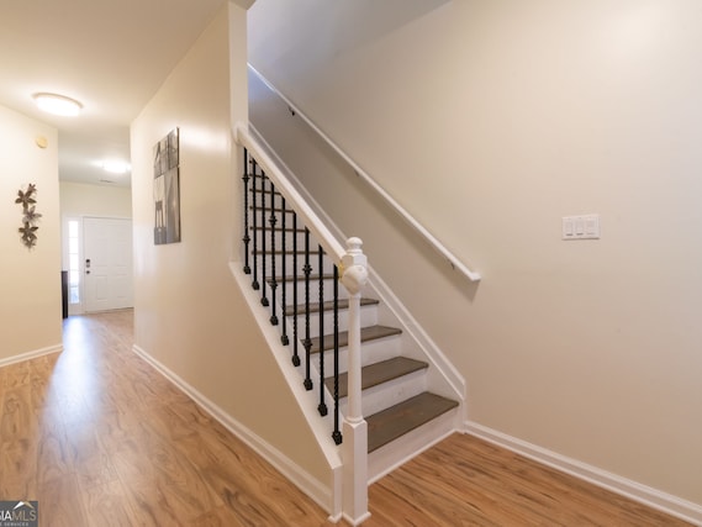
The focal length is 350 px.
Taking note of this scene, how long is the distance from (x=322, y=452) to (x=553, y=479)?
1.10 meters

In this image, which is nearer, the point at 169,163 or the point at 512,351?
the point at 512,351

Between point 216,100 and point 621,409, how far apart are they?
2.71m

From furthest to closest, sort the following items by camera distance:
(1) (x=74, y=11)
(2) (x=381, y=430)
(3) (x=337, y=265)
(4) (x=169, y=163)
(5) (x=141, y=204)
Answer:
(5) (x=141, y=204)
(4) (x=169, y=163)
(1) (x=74, y=11)
(2) (x=381, y=430)
(3) (x=337, y=265)

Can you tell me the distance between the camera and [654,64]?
4.70ft

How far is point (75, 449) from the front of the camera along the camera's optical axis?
1.92 metres

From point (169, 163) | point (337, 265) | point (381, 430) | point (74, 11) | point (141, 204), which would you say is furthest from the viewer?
point (141, 204)

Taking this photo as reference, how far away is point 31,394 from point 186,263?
1.60 m

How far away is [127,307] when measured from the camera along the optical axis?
7.44 meters

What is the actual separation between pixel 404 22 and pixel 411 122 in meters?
0.66

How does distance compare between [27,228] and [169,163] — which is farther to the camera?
[27,228]

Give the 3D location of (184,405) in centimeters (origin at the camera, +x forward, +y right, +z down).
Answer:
(248, -116, 99)

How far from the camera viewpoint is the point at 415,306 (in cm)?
235

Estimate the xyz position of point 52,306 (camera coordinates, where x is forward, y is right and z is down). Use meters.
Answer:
(3.98, -3.34, 0.48)

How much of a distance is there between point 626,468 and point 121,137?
5.34 metres

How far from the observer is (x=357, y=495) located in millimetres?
1392

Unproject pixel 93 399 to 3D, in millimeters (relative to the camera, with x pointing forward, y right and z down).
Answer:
(2606, -1886, 993)

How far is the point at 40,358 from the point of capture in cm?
374

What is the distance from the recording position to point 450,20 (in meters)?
2.08

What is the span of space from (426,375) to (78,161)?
5797 millimetres

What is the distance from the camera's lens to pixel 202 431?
2.13 metres

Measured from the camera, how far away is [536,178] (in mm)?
1790

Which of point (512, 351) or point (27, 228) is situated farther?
point (27, 228)
